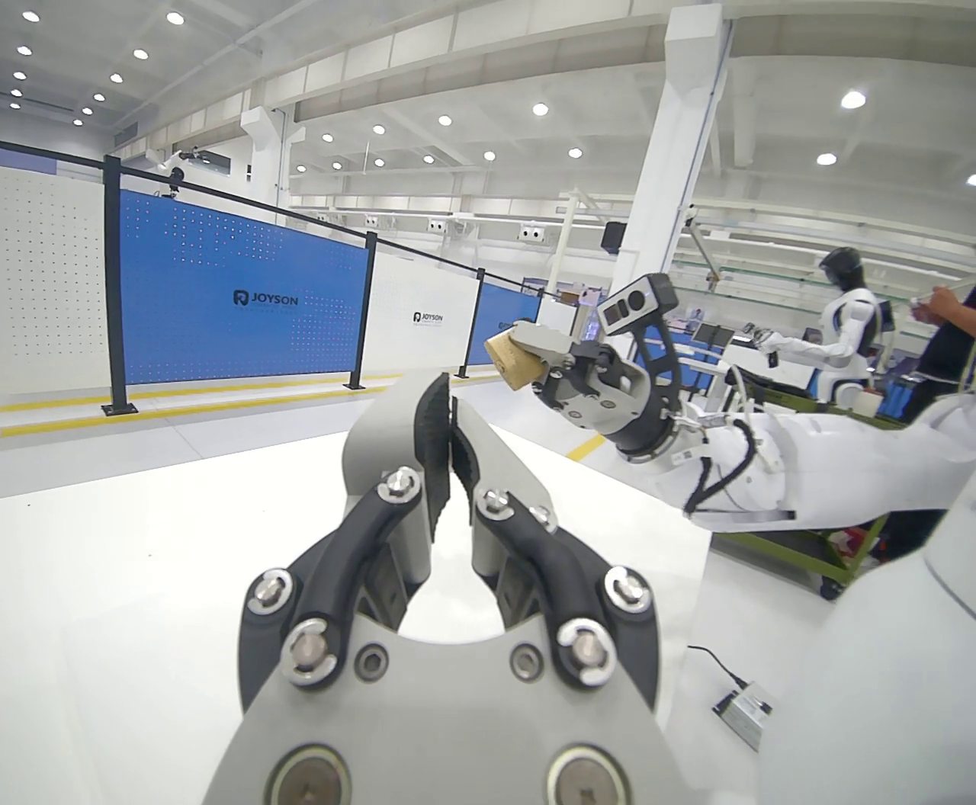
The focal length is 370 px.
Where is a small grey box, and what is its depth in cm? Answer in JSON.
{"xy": [743, 714], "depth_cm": 85.3}
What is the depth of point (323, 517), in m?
0.445
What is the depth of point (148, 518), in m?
0.377
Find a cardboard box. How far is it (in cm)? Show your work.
Location: (514, 360)
Opposite edges: (496, 335), (532, 383)
Size in pixels = √((532 - 496)² + (383 - 335)²) = 60 px
Real size ≈ 4.7 cm
Distance = focal length · real size / size in pixels = 370 · 4.7 / 60 = 29.0 cm
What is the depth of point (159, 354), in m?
1.810
